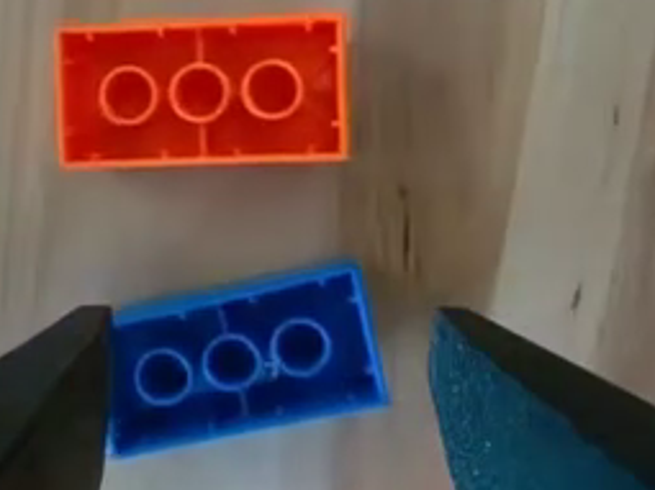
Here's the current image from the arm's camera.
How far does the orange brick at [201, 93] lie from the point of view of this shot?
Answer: Around 183 millimeters.
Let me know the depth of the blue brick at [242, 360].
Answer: It's 190 millimeters away.
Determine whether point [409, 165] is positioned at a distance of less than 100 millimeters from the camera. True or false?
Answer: False.
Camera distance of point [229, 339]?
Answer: I'd say 187 millimeters.
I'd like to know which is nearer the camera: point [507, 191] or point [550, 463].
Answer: Closer: point [550, 463]
